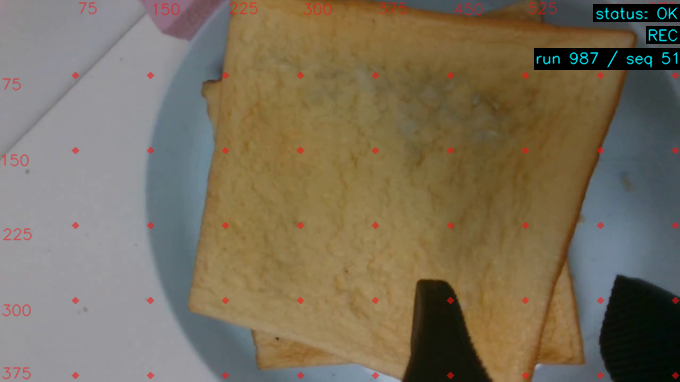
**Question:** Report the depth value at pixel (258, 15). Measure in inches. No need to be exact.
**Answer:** 6 in, roughly.

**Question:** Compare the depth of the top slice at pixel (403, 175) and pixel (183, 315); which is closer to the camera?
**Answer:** The nearer one is the top slice at pixel (403, 175).

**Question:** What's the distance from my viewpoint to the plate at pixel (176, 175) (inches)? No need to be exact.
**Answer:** That's 8 in.

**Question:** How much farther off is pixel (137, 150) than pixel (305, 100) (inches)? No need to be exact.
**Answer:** Depth difference is 2 in.

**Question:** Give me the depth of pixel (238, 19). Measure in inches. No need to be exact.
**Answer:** I'd say 6 in.

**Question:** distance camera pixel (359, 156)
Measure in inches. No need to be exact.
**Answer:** 7 in from the camera.

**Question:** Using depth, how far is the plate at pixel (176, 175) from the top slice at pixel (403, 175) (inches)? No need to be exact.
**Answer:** Roughly 4 in.

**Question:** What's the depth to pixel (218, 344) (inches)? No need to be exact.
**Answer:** The depth is 8 in.

